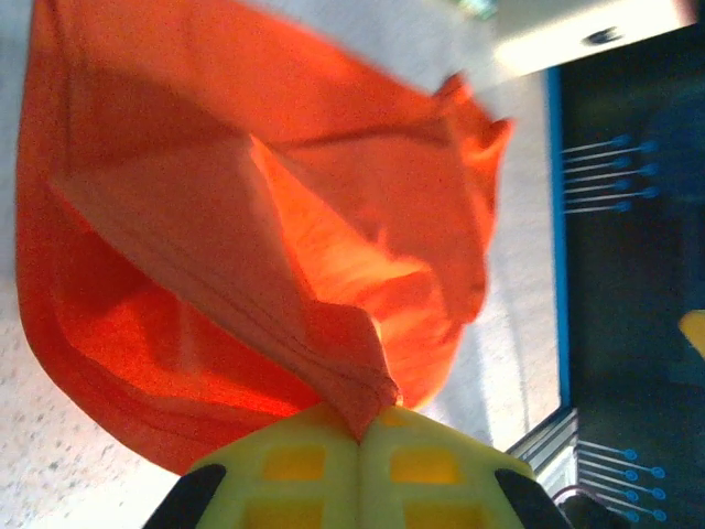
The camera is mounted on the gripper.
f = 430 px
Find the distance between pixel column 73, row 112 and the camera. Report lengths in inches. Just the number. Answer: 9.5
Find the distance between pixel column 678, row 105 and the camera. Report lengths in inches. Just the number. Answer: 25.7
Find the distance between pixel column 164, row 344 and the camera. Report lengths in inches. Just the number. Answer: 9.6
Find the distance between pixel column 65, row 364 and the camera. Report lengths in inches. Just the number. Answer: 9.0
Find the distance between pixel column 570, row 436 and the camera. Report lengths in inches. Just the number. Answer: 30.4
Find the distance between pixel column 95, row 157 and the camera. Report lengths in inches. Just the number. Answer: 9.7
